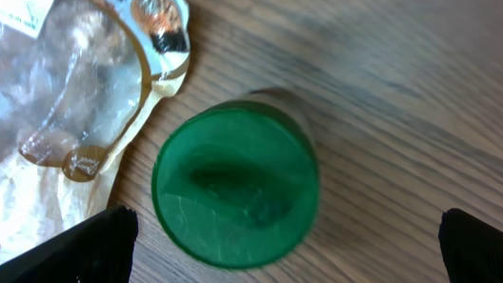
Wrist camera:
Along the line the hand is pointing, how far ahead of the fingertips does the green lid lie?
[a] 1.1 centimetres [b] 0.5 centimetres [c] 2.3 centimetres
=> c
Does the extended centerline of the gripper come within 1 centimetre of the green lid?
[a] No [b] Yes
=> a
